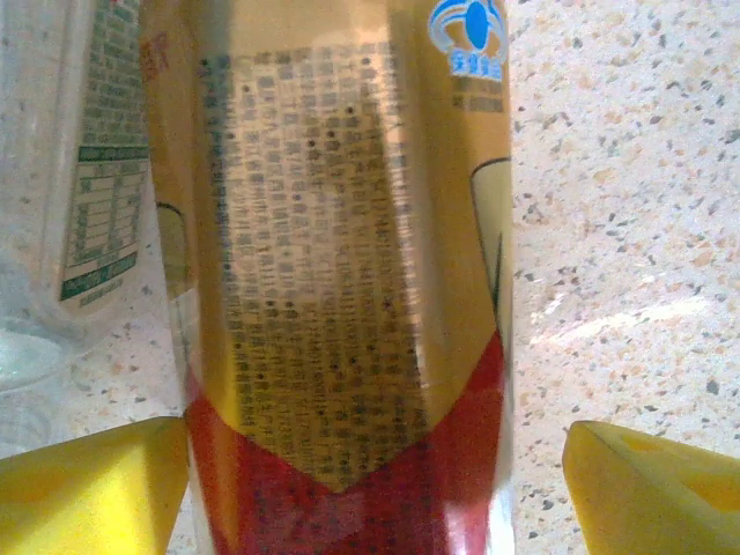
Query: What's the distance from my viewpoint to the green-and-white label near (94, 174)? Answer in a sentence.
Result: The depth of the green-and-white label near (94, 174) is 12.5 cm.
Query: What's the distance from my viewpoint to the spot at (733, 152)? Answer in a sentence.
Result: The depth of the spot at (733, 152) is 11.7 cm.
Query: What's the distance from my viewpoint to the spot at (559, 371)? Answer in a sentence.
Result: The depth of the spot at (559, 371) is 13.5 cm.
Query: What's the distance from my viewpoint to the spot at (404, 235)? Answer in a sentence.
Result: The depth of the spot at (404, 235) is 6.4 cm.
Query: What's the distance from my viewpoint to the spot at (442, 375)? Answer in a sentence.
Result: The depth of the spot at (442, 375) is 6.8 cm.
